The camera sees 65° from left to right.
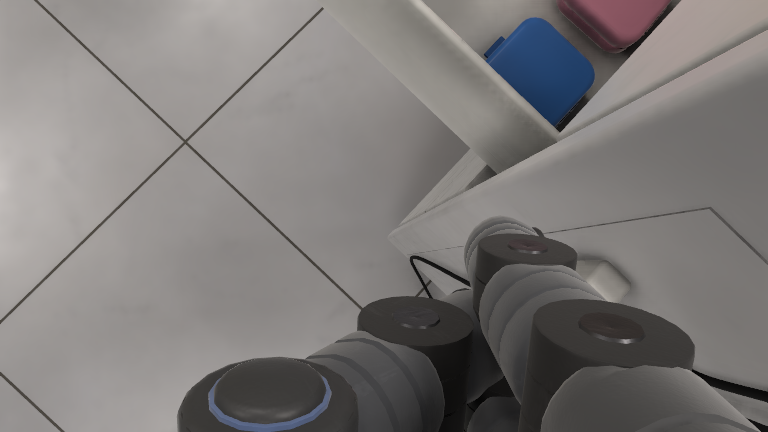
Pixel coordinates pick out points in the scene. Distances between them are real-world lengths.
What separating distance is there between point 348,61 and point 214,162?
27.7 centimetres

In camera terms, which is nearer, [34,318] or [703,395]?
[703,395]

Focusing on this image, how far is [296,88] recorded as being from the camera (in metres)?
0.989

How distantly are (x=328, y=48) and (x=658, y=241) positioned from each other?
0.843 metres

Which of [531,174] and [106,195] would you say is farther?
[106,195]

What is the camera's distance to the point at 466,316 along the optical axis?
127 mm

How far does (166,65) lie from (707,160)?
0.942 m

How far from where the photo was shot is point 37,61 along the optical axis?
3.120ft

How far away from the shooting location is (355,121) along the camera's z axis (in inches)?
39.15

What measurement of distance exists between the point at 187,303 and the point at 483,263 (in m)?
0.889

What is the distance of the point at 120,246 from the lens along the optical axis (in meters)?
0.940

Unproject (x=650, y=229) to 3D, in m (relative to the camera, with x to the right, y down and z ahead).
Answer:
(0.103, 0.005, 0.231)

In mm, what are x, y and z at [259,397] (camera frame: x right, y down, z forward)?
(-18, 26, 85)

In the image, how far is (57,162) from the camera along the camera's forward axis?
941mm

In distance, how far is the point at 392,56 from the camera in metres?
0.429

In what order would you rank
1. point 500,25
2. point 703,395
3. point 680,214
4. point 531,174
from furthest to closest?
point 500,25
point 531,174
point 680,214
point 703,395

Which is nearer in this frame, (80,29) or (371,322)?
(371,322)

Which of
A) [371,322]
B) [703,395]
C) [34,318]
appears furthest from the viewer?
[34,318]

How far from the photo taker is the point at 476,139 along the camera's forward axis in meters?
0.434

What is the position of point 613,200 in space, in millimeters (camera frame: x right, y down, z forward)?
(91, -6, 238)

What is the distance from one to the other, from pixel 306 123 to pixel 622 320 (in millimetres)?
924

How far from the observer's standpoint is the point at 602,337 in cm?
8.7

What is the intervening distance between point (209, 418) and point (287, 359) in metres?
0.016
